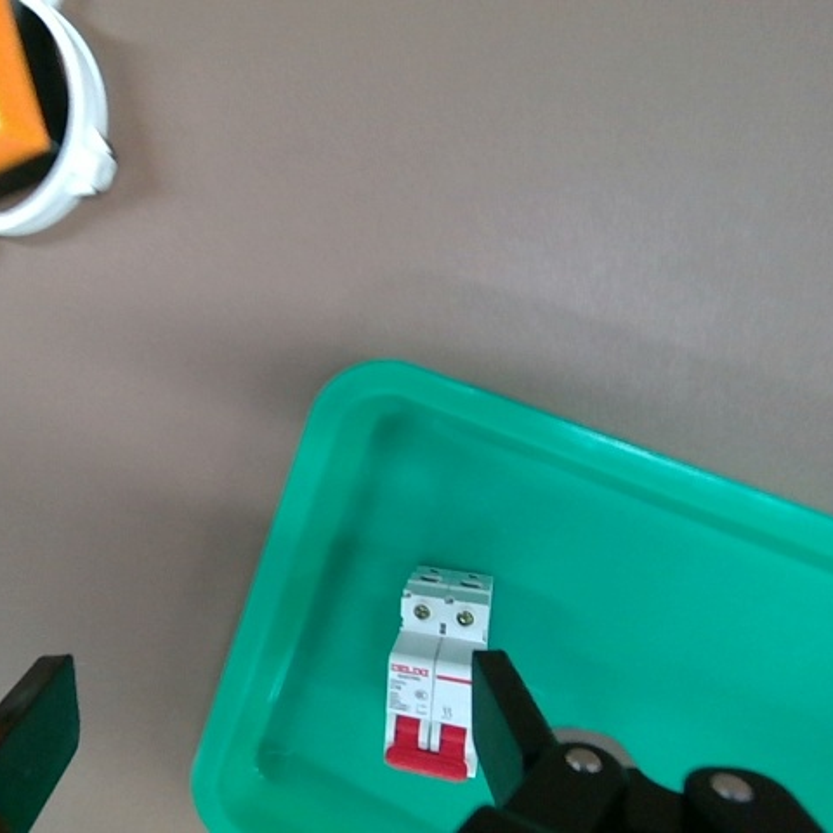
The green tray at column 682, row 611 sits 29.0 cm from the camera.
Seen from the gripper's frame, the fingertips reach the white curved bracket at column 84, row 169 by moving 10.4 cm left, 16.3 cm up and 19.0 cm forward.
The lateral offset of the green tray at column 682, row 611 from the gripper fingertips is 17.1 cm right.
